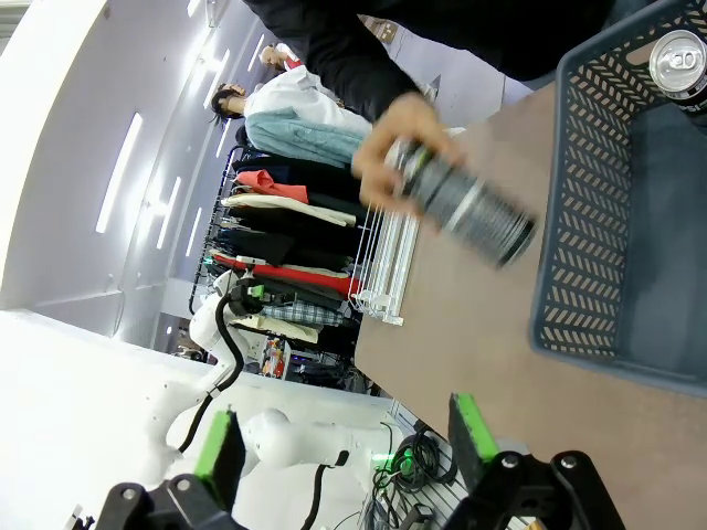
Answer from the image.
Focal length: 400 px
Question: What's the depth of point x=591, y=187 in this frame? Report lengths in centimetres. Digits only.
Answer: 34.3

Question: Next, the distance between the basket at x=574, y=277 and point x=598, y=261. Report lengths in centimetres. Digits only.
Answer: 4.2

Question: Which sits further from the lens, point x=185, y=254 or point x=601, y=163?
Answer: point x=185, y=254

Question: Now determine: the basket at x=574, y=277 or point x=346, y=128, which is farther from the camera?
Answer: point x=346, y=128

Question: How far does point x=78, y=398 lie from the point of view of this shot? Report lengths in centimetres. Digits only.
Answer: 124.9

